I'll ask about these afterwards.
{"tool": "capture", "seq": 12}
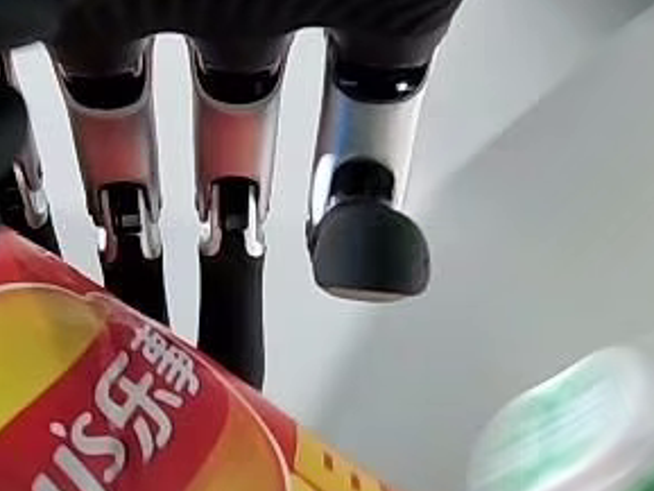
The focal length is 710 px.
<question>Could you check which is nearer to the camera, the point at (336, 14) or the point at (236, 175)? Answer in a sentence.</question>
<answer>The closer one is the point at (336, 14).</answer>
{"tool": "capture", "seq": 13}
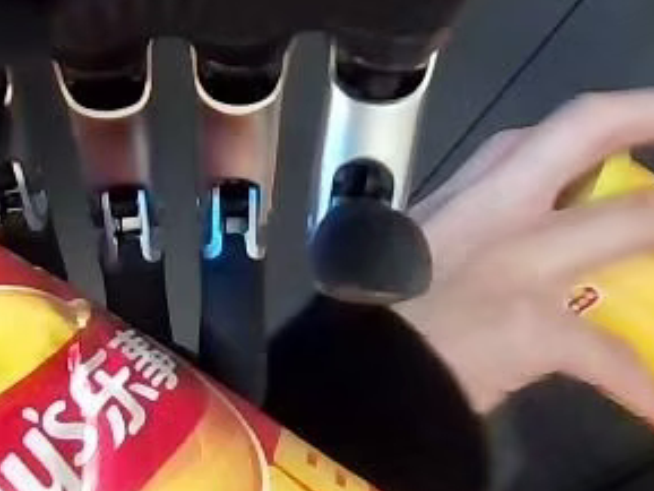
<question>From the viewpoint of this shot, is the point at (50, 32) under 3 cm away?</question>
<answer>No</answer>
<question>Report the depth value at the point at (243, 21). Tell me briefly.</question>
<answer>Estimated at 8.4 cm.</answer>
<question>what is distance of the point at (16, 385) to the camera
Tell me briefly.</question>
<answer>About 9.9 cm.</answer>
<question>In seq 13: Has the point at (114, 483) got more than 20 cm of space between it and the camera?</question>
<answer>No</answer>
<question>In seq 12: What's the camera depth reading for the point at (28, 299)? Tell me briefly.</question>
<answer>10.0 cm, roughly.</answer>
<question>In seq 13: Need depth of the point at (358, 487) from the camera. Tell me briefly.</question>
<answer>Maybe 11.3 cm.</answer>
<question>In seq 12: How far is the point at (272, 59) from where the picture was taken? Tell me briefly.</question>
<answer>About 11.9 cm from the camera.</answer>
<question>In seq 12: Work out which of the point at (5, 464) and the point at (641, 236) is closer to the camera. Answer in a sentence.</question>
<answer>The point at (5, 464) is closer.</answer>
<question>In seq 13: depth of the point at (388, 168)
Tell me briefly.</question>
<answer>Roughly 13.4 cm.</answer>
